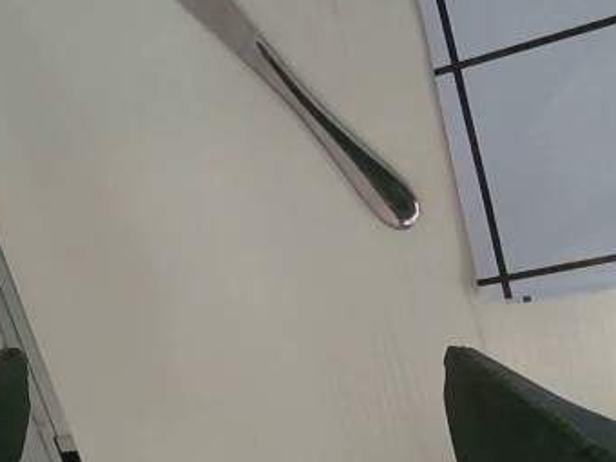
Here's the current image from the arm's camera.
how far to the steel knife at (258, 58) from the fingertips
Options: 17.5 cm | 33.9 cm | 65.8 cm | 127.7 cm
17.5 cm

